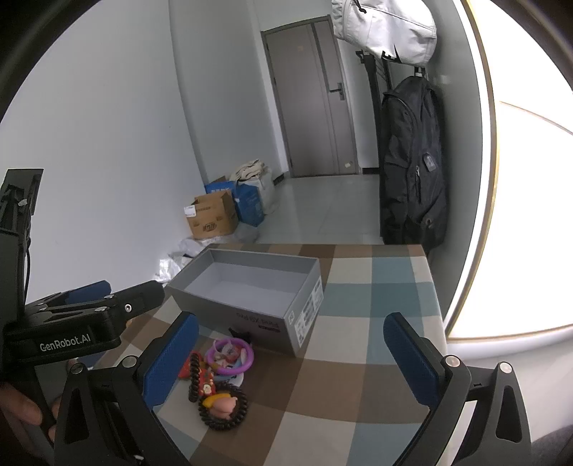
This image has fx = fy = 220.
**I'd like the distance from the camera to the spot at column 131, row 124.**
0.80 meters

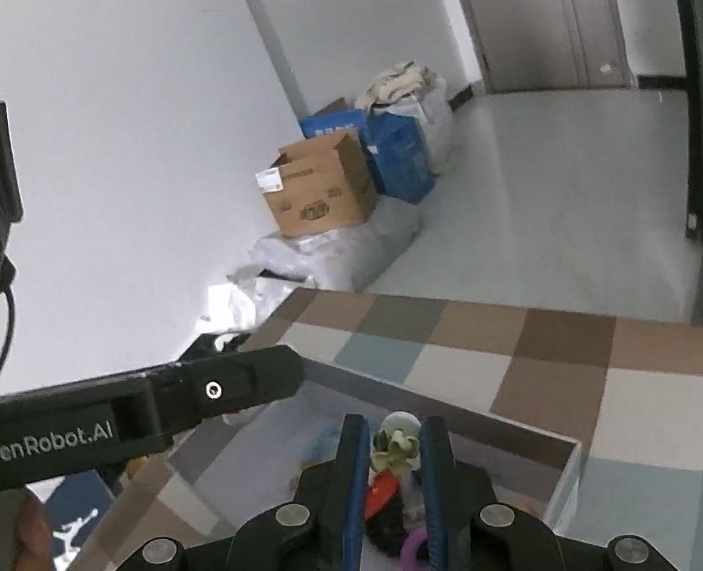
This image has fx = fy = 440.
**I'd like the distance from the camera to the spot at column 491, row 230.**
1.18 meters

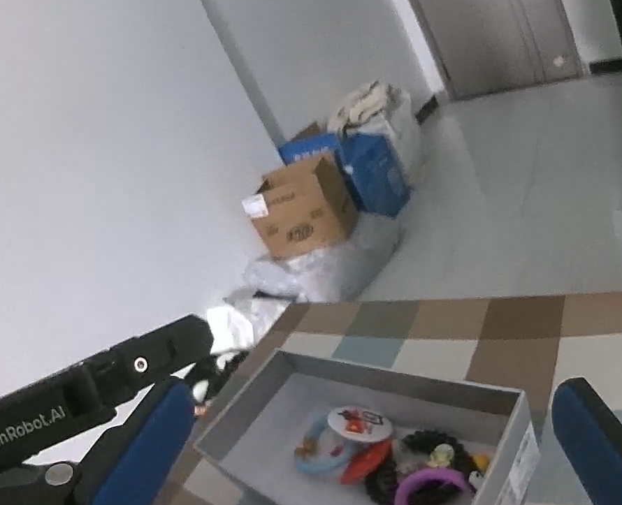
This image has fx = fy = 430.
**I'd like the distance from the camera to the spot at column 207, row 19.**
1.26 meters

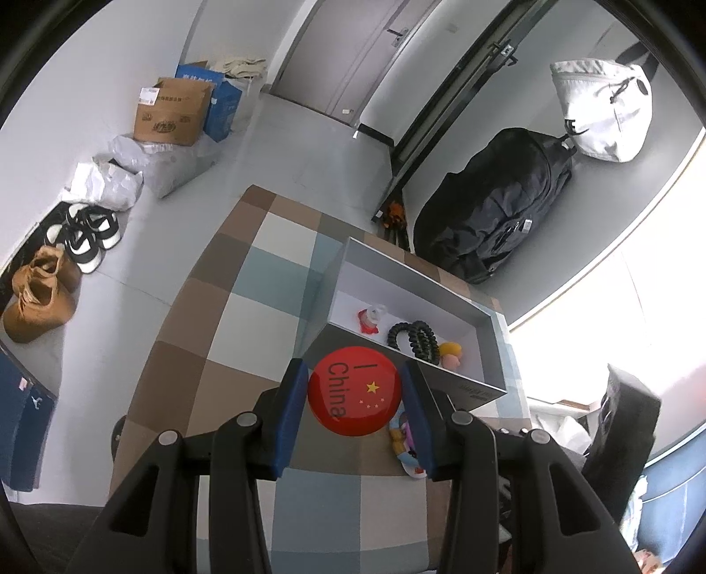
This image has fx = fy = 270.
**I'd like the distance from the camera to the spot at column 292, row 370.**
0.11 meters

